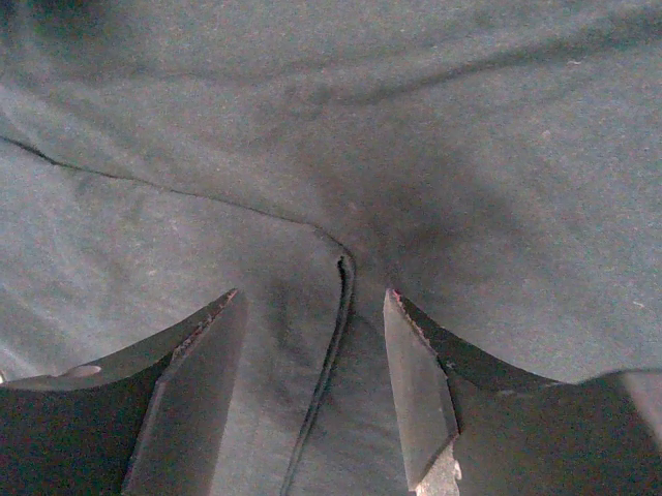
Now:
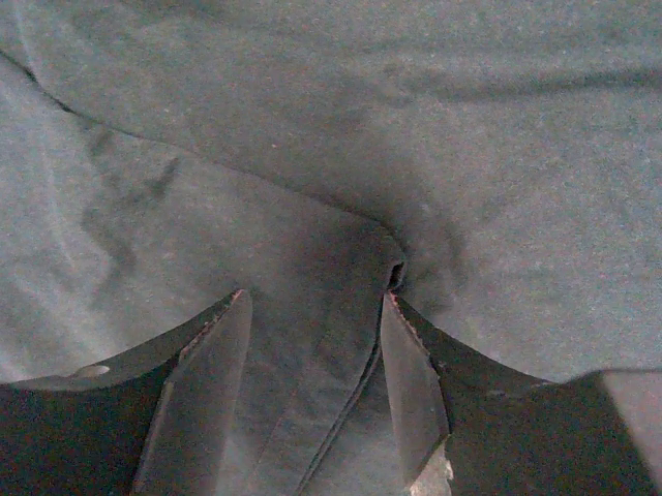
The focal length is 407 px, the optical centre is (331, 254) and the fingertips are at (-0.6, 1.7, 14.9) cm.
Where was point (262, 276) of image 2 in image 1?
[227, 282]
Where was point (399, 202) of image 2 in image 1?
[328, 203]
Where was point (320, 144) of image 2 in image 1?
[251, 163]
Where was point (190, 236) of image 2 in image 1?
[165, 254]
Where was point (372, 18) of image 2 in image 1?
[275, 47]
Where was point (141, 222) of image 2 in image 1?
[126, 247]
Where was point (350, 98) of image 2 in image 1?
[266, 120]
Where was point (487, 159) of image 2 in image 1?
[398, 153]
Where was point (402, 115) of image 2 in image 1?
[316, 126]
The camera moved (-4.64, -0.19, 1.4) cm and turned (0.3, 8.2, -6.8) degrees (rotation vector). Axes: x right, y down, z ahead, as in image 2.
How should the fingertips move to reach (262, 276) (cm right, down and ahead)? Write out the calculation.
Match in image 1: (227, 282)
Lens distortion: small
Without the rotation = (227, 282) rotated by (-0.3, -8.2, 6.8) degrees = (159, 269)
Shift in x = 159 - 262 = -103 px
Pixels from centre = 159 - 331 = -172 px
Depth = (focal length * move right - pixels from centre * move ahead) / shift = (407 * (-4.64) - (-172) * 1.4) / (-103) = (-1888.48 - (-240.8)) / (-103) = -1647.68 / (-103) = 16.0 cm
Right of the camera = (x - centre x) * depth / focal length = (262 - 331) * 16.0 / 407 = -2.7 cm
Down from the camera = (y - centre y) * depth / focal length = (276 - 254) * 16.0 / 407 = 0.9 cm
From the fingertips = (right, down, depth) - fingertips = (-2.7, 0.9, 16.0) - (-0.6, 1.7, 14.9) = (-2.1, -0.8, 1.1) cm
Would closing now pinch that exact spot? maybe
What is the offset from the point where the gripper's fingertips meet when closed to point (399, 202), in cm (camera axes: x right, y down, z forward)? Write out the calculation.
Match in image 1: (328, 203)
Lens distortion: small
Without the rotation = (328, 203) rotated by (-0.3, -8.2, 6.8) degrees = (275, 201)
Shift in x = 275 - 399 = -124 px
Pixels from centre = 275 - 331 = -56 px
Depth = (focal length * move right - pixels from centre * move ahead) / shift = (407 * (-4.64) - (-56) * 1.4) / (-124) = (-1888.48 - (-78.4)) / (-124) = -1810.08 / (-124) = 14.6 cm
Right of the camera = (x - centre x) * depth / focal length = (399 - 331) * 14.6 / 407 = 2.4 cm
Down from the camera = (y - centre y) * depth / focal length = (202 - 254) * 14.6 / 407 = -1.9 cm
From the fingertips = (right, down, depth) - fingertips = (2.4, -1.9, 14.6) - (-0.6, 1.7, 14.9) = (3.0, -3.6, -0.3) cm
Would closing now pinch that exact spot? no
